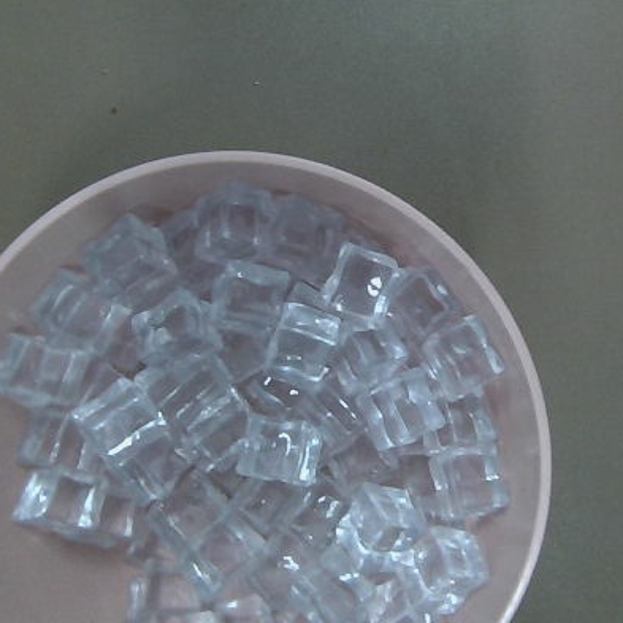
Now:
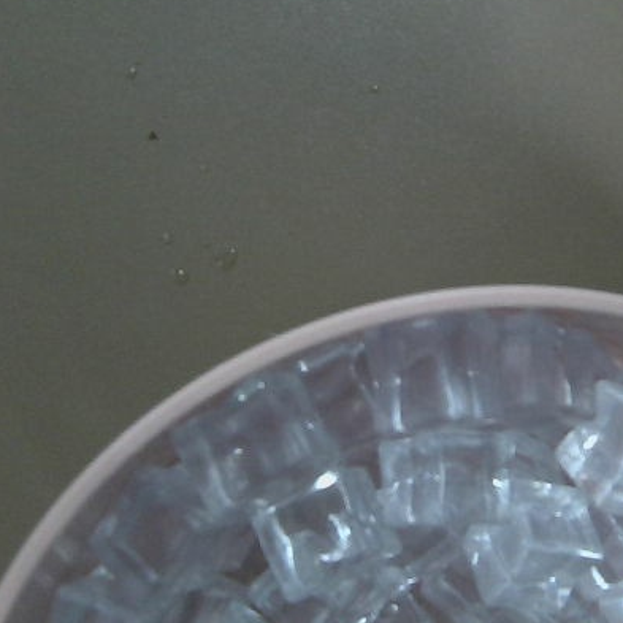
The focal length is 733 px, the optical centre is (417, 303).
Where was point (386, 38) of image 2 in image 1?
[264, 51]
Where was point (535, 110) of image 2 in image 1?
[363, 99]
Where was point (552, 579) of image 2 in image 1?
[321, 378]
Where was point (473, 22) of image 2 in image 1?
[322, 42]
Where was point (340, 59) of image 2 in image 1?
[234, 64]
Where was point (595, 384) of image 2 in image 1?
[343, 245]
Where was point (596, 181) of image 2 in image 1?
[406, 147]
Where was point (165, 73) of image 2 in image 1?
[124, 72]
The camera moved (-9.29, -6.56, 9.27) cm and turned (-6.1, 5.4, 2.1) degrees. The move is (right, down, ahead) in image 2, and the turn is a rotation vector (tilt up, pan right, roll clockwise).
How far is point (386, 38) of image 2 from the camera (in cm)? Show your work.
Match in image 1: (264, 51)
Lens distortion: small
Corrected for the turn = (264, 51) rotated by (6.1, -5.4, -2.1) degrees = (170, -40)
Parallax in x = 170 - 386 = -216 px
Pixels from centre = 170 - 417 = -247 px
Depth = (focal length × move right - pixels from centre × move ahead) / parallax = (733 × (-9.29) - (-247) × 9.27) / (-216) = (-6809.57 - (-2289.69)) / (-216) = -4519.88 / (-216) = 20.9 cm
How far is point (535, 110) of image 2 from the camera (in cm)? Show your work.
Match in image 1: (363, 99)
Lens distortion: small
Corrected for the turn = (363, 99) rotated by (6.1, -5.4, -2.1) degrees = (280, 12)
Parallax in x = 280 - 535 = -255 px
Pixels from centre = 280 - 417 = -137 px
Depth = (focal length × move right - pixels from centre × move ahead) / parallax = (733 × (-9.29) - (-137) × 9.27) / (-255) = (-6809.57 - (-1269.99)) / (-255) = -5539.58 / (-255) = 21.7 cm
